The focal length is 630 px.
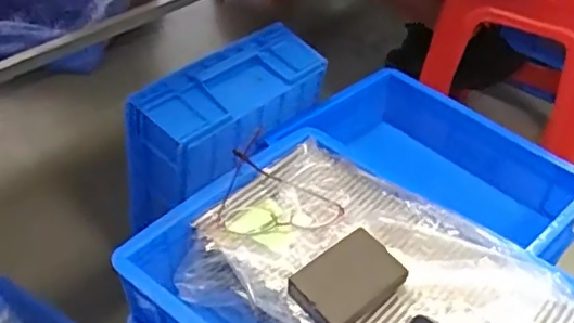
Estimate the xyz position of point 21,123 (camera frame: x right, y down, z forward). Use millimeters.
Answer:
(-546, -78, 1329)

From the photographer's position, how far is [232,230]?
0.668 metres

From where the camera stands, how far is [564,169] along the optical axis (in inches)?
36.75

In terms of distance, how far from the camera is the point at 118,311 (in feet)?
3.904

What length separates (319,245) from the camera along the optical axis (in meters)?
0.658

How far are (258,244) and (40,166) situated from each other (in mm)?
843

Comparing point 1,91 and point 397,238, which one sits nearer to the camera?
point 397,238

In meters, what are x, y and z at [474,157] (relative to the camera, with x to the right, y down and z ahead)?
(0.306, -0.006, 1.009)

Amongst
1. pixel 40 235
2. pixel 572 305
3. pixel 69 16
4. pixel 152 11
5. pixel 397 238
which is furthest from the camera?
pixel 69 16

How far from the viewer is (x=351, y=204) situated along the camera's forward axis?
695mm

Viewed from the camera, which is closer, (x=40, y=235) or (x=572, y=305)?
(x=572, y=305)

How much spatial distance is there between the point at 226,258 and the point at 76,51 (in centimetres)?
97.2

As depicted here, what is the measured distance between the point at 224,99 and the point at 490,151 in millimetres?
434

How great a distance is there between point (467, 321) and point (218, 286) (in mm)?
254

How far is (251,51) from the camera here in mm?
925

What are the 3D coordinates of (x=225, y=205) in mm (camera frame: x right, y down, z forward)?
(-68, 49, 693)

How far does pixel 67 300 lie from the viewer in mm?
1208

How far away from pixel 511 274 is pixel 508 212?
14.52 inches

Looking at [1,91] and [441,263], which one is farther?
[1,91]

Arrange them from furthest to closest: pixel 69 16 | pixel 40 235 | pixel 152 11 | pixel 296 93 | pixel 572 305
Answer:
pixel 69 16 → pixel 152 11 → pixel 40 235 → pixel 296 93 → pixel 572 305

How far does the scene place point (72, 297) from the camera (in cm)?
120.7

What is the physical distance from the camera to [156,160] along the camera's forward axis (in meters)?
0.843

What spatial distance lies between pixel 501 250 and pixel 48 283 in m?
0.929
